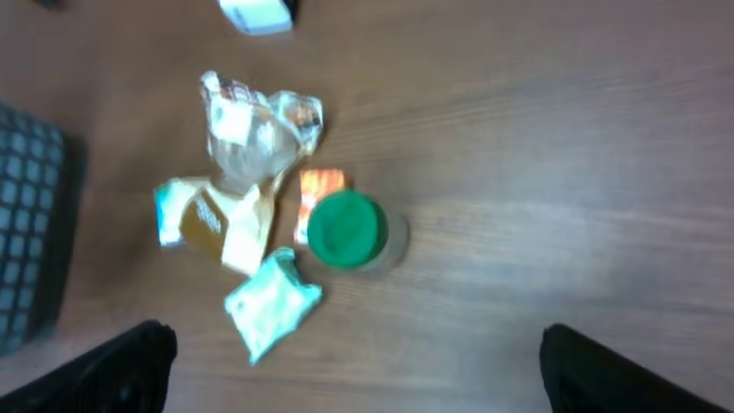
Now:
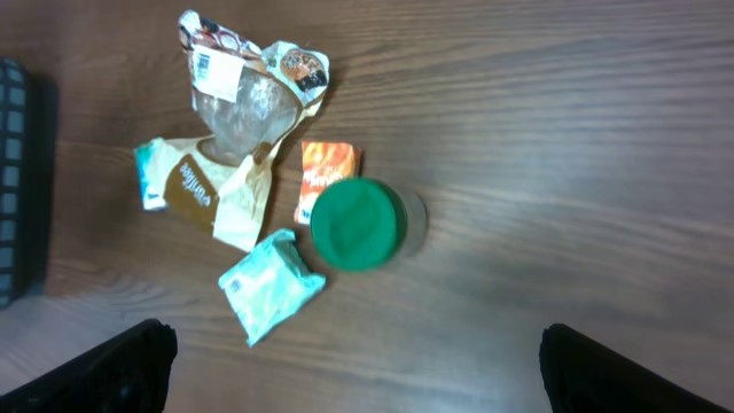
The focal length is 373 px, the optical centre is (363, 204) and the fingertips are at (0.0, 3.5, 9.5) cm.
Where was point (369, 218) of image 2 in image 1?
[355, 219]
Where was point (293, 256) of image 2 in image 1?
[293, 272]
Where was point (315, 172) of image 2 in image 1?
[312, 196]
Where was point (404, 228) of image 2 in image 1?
[385, 228]
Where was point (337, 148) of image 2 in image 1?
[330, 174]
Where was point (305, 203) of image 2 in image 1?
[303, 224]
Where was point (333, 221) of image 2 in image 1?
[325, 226]
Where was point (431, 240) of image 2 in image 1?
[413, 251]
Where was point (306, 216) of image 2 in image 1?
[304, 234]
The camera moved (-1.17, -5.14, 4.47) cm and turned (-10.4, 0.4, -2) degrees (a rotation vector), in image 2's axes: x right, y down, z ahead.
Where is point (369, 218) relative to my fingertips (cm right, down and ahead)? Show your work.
Match in image 1: (355, 219)
Lens distortion: small
With the camera's turn undone = (355, 219) rotated by (10.4, -0.4, 2) degrees = (353, 151)
Parallax in y = 151 − 218 = -67 px
Pixels from centre = 151 − 204 = -53 px
Depth = (focal length × move down − pixels from centre × move ahead) ÷ parallax = (373 × (-5.14) − (-53) × 4.47) ÷ (-67) = (-1917.22 − (-236.91)) ÷ (-67) = -1680.31 ÷ (-67) = 25.1 cm
Right of the camera = (x − centre x) × depth ÷ focal length = (369 − 363) × 25.1 ÷ 373 = 0.4 cm
Down from the camera = (y − centre y) × depth ÷ focal length = (218 − 204) × 25.1 ÷ 373 = 0.9 cm
From the fingertips = (right, down, depth) − fingertips = (0.4, 0.9, 25.1) − (0.0, 3.5, 9.5) = (0.4, -2.6, 15.6) cm
Would the fingertips close on that exact spot? no
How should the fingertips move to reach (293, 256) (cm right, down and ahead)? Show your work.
Match in image 1: (293, 272)
Lens distortion: small
With the camera's turn undone = (293, 272) rotated by (10.4, -0.4, 2) degrees = (290, 201)
Parallax in y = 201 − 256 = -55 px
Pixels from centre = 201 − 204 = -3 px
Depth = (focal length × move down − pixels from centre × move ahead) ÷ parallax = (373 × (-5.14) − (-3) × 4.47) ÷ (-55) = (-1917.22 − (-13.41)) ÷ (-55) = -1903.81 ÷ (-55) = 34.6 cm
Right of the camera = (x − centre x) × depth ÷ focal length = (293 − 363) × 34.6 ÷ 373 = -6.5 cm
Down from the camera = (y − centre y) × depth ÷ focal length = (256 − 204) × 34.6 ÷ 373 = 4.8 cm
From the fingertips = (right, down, depth) − fingertips = (-6.5, 4.8, 34.6) − (0.0, 3.5, 9.5) = (-6.5, 1.3, 25.1) cm
Would the fingertips close on that exact spot? no
